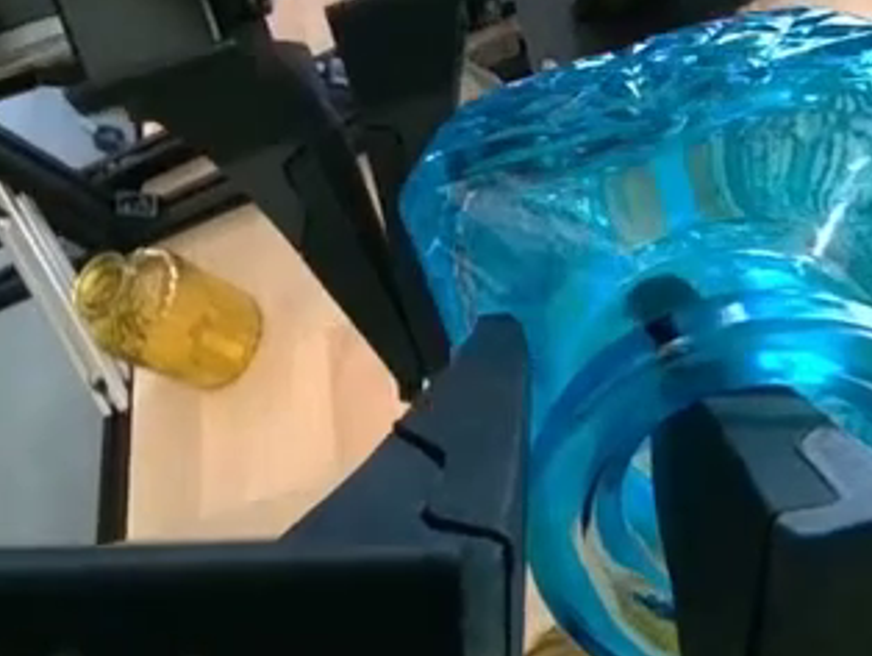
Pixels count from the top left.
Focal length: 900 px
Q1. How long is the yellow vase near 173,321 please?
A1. approximately 10.2 cm

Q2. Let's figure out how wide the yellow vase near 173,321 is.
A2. approximately 6.1 cm

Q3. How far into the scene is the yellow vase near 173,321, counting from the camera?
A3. approximately 47.5 cm

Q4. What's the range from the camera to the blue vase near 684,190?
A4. approximately 11.0 cm

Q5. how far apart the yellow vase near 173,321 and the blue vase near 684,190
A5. approximately 41.8 cm

